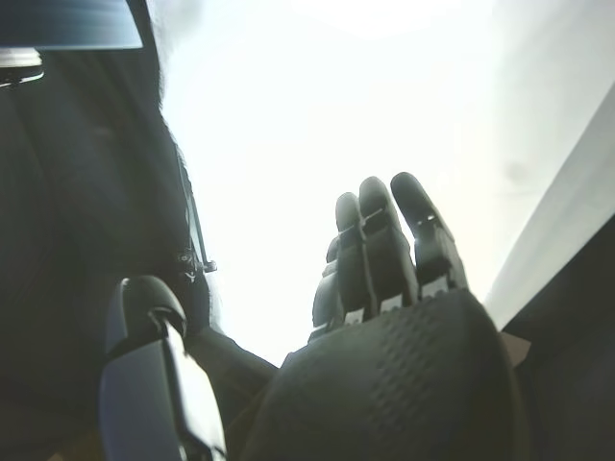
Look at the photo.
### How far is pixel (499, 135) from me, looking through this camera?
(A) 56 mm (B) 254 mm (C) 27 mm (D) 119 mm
B

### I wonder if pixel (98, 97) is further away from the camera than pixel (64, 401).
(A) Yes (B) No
B

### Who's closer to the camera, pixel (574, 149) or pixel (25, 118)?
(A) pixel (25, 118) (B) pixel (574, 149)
B

